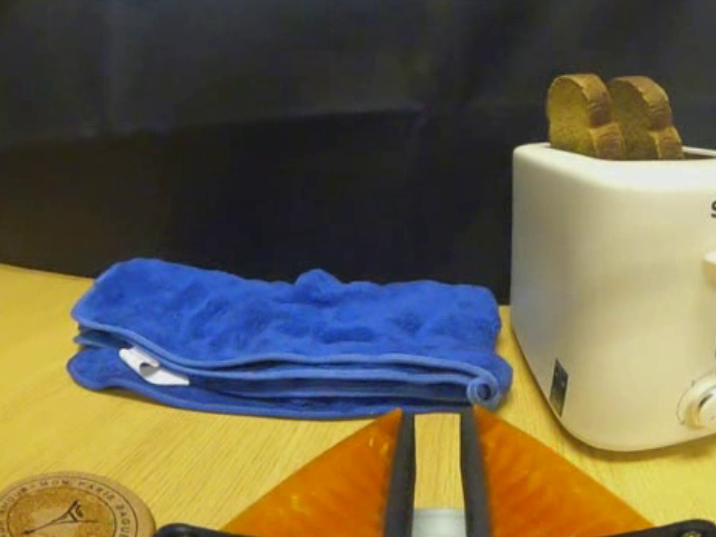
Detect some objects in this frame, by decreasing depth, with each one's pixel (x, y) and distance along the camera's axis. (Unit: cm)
- blue towel: [316, 345]; 30.2 cm
- brown bread slice: [580, 116]; 27.9 cm
- brown bread slice: [640, 107]; 27.3 cm

